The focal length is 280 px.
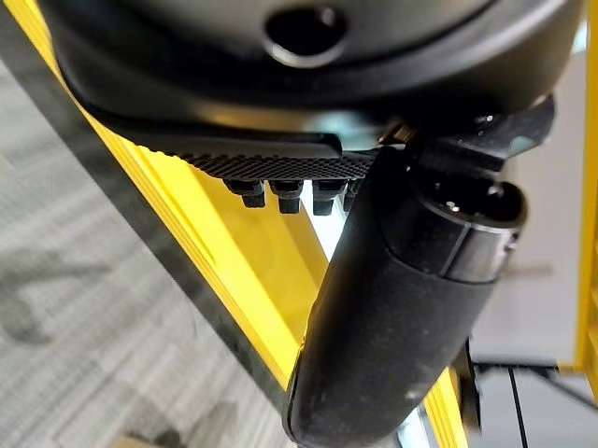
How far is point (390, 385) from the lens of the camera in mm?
76

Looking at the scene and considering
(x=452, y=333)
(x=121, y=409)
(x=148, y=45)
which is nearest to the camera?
(x=148, y=45)

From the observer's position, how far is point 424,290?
64 mm

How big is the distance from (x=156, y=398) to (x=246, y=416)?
1.095 ft

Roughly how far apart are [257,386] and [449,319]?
1.02 meters

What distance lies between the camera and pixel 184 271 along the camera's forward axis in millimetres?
758

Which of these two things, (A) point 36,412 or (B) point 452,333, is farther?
(A) point 36,412

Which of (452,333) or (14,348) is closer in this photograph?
(452,333)

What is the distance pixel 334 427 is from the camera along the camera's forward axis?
85 mm

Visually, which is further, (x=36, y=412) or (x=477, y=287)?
(x=36, y=412)

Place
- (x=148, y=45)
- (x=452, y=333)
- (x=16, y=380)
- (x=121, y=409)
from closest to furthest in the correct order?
(x=148, y=45), (x=452, y=333), (x=16, y=380), (x=121, y=409)

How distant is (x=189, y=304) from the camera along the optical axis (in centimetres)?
75.4

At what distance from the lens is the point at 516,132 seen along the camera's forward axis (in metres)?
0.06

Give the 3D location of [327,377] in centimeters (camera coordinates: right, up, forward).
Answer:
(0.5, -3.9, 8.0)

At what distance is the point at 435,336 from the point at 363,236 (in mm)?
30

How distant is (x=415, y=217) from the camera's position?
5.8cm

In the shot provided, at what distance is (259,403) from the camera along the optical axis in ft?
3.06

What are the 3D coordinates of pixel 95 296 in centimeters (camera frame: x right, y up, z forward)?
(-43.8, -11.9, 57.4)

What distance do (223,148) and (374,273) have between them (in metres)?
0.05

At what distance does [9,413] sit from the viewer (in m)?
0.44

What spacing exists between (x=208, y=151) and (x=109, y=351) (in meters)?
0.69

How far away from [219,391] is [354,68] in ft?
3.03

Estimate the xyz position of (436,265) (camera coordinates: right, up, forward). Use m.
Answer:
(0.027, -0.006, 0.060)
